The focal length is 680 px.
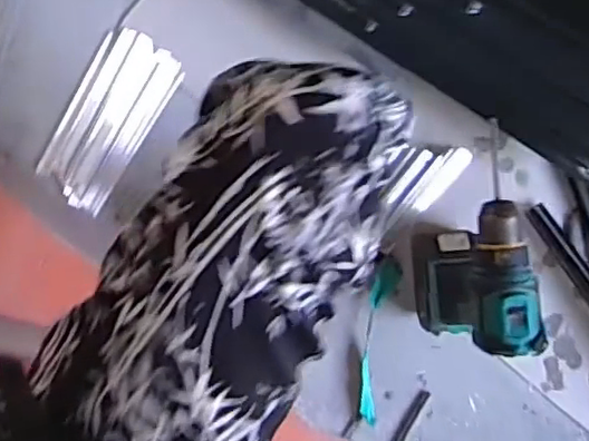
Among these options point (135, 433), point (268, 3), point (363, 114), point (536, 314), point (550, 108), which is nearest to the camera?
point (363, 114)

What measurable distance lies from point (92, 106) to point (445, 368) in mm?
575

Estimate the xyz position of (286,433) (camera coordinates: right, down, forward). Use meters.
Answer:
(-0.014, 0.268, 0.867)

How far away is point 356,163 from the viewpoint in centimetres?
38.6

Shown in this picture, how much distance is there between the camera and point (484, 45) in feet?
2.408

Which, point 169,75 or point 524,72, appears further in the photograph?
point 169,75

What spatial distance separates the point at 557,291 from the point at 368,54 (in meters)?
0.382

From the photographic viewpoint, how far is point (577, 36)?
2.135ft

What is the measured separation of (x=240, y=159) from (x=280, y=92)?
0.043 meters

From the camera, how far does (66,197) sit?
864mm

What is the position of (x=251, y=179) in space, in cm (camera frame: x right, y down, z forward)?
(-2.5, -2.3, 37.9)

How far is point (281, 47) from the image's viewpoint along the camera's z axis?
90.0 cm

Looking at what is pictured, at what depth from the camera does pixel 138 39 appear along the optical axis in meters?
0.896

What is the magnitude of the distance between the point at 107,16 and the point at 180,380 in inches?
25.27

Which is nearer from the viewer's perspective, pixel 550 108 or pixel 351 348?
pixel 550 108

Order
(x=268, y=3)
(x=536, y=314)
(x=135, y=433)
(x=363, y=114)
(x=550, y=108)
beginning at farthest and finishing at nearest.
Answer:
(x=268, y=3) → (x=550, y=108) → (x=536, y=314) → (x=135, y=433) → (x=363, y=114)

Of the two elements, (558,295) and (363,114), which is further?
(558,295)

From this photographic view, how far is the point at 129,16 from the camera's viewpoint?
0.898 m

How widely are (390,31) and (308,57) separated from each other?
118mm

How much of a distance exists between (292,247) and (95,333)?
0.160m

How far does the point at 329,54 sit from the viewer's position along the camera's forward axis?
0.872 m

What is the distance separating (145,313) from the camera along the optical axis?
1.367 feet

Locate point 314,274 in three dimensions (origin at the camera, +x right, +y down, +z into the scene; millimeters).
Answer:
(10, 31, 396)
